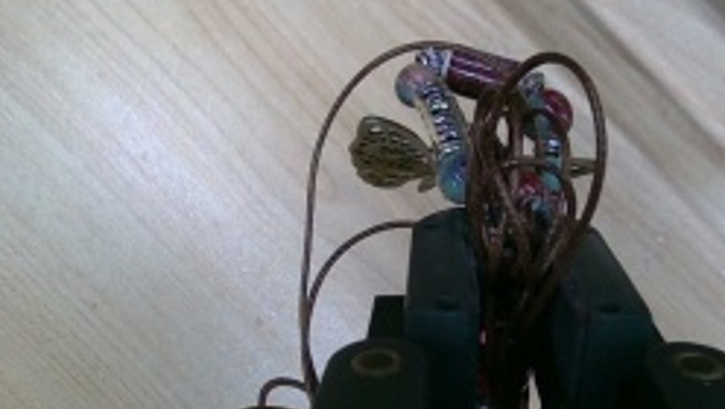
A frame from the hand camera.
the point at (615, 165) z distance from camera:
16.7 cm.
depth reading for the point at (714, 305):
16.2 cm.
proximity winner the point at (100, 77) vs the point at (431, 349):
The point at (431, 349).
lens-to-point at (369, 153) distance:
14.2 cm.
